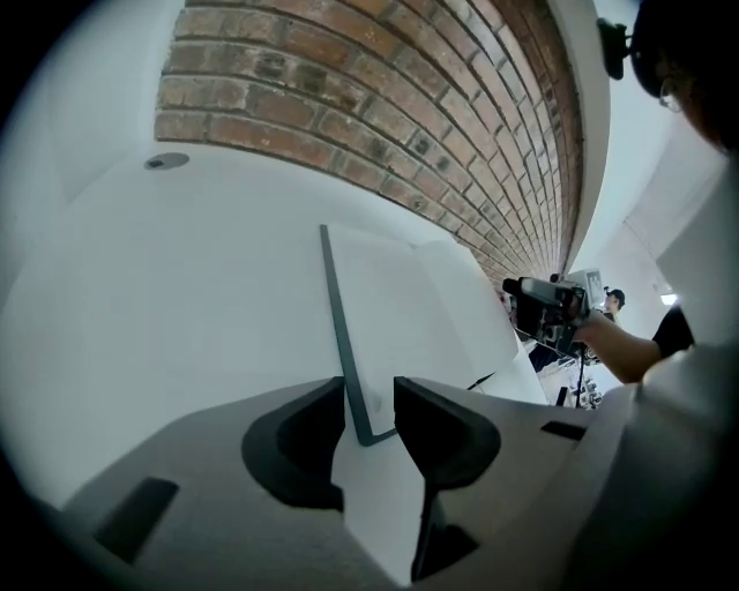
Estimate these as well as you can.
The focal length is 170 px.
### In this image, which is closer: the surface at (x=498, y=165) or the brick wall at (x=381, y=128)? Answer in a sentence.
The nearer to the camera, of the surface at (x=498, y=165) and the brick wall at (x=381, y=128), is the brick wall at (x=381, y=128).

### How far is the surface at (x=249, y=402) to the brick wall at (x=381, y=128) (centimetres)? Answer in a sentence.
The actual distance between the surface at (x=249, y=402) and the brick wall at (x=381, y=128) is close to 42.4 cm.

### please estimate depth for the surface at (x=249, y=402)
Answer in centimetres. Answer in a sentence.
From where the picture was taken, the surface at (x=249, y=402) is about 6.5 cm away.

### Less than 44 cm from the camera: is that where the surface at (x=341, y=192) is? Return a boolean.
true

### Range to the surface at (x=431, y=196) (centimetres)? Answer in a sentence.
The range from the camera to the surface at (x=431, y=196) is 43.4 cm.

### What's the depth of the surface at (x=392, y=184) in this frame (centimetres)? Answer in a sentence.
The range from the camera to the surface at (x=392, y=184) is 37.6 cm.

